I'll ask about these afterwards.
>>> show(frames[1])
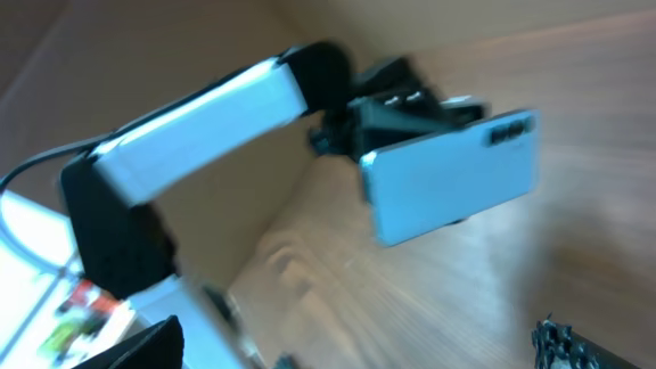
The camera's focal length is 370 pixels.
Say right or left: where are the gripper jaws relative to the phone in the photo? left
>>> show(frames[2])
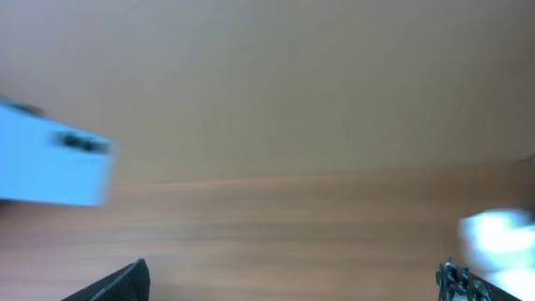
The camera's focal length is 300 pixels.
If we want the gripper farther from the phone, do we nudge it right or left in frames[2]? right
